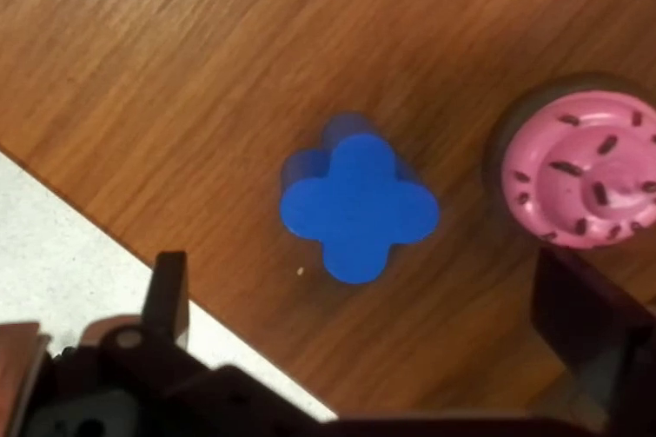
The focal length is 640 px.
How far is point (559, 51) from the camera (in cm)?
19.6
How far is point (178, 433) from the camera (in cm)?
9.3
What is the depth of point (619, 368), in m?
0.127
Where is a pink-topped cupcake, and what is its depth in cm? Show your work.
Location: (593, 169)
Opposite edges: (556, 96), (619, 241)
Size in the image = √((619 - 556)² + (241 - 96)²) = 158 px
Actual size ≈ 4.0 cm
Depth = focal length · actual size / size in the image = 640 · 4.0 / 158 = 16.2 cm
